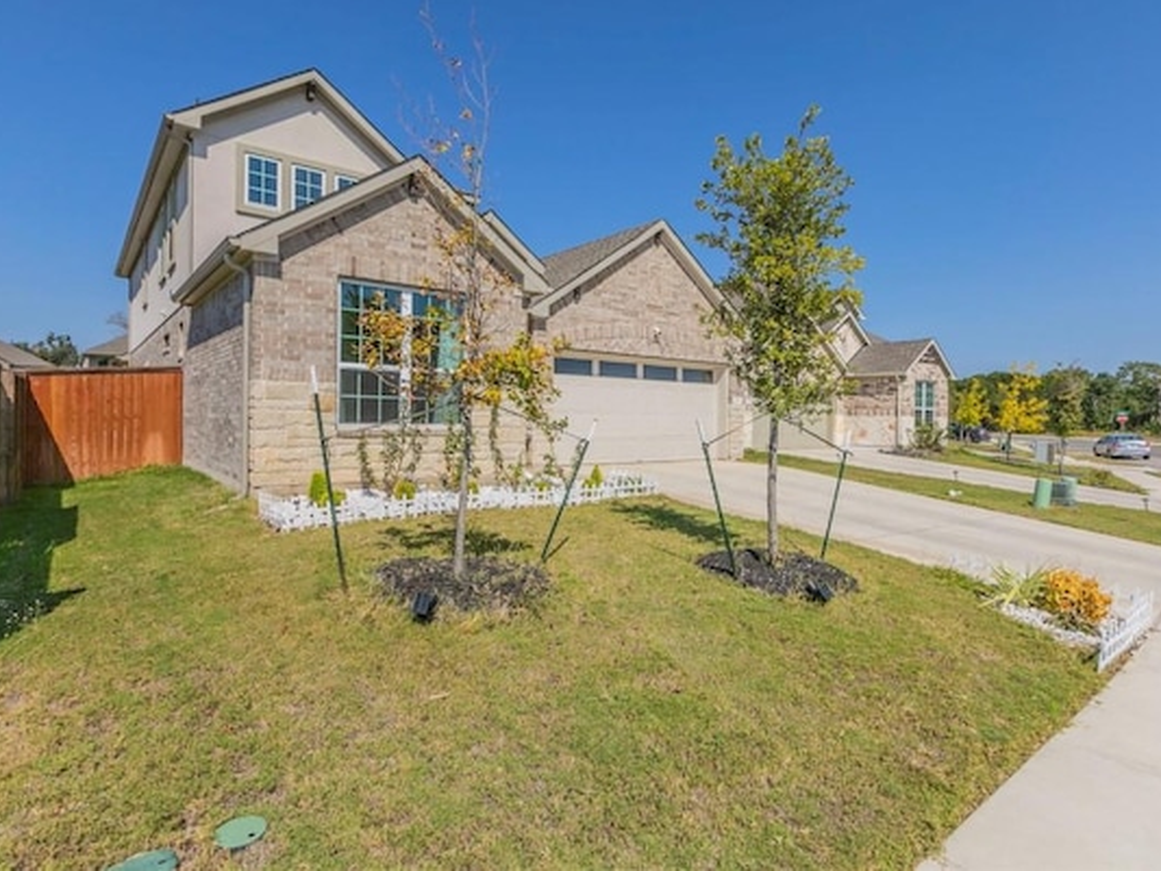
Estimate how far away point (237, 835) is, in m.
2.66
